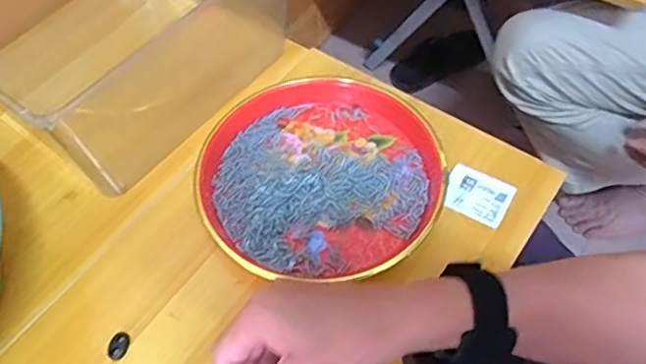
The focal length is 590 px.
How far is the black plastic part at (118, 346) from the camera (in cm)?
48.7
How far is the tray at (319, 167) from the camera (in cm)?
56.3
